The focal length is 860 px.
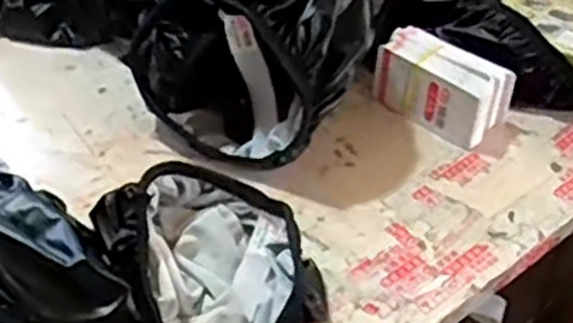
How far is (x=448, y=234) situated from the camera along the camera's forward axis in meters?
0.644

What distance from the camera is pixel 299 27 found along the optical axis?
608mm

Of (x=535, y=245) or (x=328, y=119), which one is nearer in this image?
(x=535, y=245)

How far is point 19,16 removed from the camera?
827mm

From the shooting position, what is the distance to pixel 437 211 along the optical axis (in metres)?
0.662

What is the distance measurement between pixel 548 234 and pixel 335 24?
227 mm

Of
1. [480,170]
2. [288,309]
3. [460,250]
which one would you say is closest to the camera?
[288,309]

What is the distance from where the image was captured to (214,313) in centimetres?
54.1

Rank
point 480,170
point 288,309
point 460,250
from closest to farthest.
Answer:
point 288,309, point 460,250, point 480,170

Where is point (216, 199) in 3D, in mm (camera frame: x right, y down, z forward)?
(-50, 27, 617)

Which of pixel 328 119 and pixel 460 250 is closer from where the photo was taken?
pixel 460 250

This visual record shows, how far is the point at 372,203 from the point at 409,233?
4.3 cm

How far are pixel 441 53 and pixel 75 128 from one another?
1.038 ft

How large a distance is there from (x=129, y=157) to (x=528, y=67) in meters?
0.345

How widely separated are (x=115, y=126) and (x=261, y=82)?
14.5 cm

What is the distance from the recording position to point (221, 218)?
1.943ft

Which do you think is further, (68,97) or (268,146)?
(68,97)

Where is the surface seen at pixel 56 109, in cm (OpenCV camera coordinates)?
(-20.1, -4.5, 75.2)

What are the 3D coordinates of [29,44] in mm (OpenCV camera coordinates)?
(-246, -112, 825)

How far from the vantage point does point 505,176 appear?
2.295ft

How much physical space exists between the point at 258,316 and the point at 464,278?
0.152m

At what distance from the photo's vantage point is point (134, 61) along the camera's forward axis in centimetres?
69.3

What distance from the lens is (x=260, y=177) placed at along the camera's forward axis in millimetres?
680
